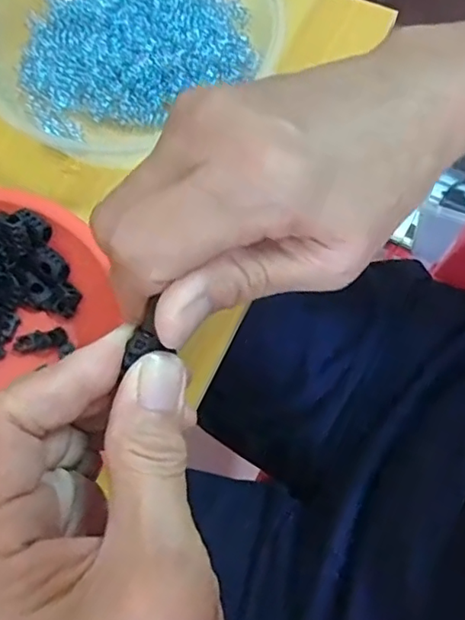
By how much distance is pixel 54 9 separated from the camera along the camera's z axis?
376 millimetres

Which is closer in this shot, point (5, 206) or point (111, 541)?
point (111, 541)

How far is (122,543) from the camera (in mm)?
149

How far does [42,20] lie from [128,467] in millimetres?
334

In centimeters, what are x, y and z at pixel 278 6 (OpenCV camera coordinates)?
(2.8, -18.2, 33.9)

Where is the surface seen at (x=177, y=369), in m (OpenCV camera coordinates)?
(-0.016, 0.018, 0.173)

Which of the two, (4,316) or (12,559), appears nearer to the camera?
(12,559)

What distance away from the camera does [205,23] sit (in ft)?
1.186

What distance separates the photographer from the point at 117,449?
162mm

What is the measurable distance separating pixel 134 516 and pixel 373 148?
0.403 ft

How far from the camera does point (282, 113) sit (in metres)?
0.160

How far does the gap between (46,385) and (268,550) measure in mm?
276

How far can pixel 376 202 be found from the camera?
17.2 centimetres

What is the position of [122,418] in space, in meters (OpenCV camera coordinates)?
(-0.031, 0.031, 0.165)

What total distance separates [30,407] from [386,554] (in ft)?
0.780

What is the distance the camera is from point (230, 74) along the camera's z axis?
35.9 cm

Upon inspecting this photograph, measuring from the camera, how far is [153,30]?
35.9 centimetres

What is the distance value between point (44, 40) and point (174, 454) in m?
0.320

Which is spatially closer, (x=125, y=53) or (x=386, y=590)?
(x=386, y=590)

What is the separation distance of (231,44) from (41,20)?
5.12 inches

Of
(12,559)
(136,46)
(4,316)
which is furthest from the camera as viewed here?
(136,46)

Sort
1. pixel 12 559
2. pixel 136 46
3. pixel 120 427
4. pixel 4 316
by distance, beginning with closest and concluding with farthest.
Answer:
pixel 12 559, pixel 120 427, pixel 4 316, pixel 136 46

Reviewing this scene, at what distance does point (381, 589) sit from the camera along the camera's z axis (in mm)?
316
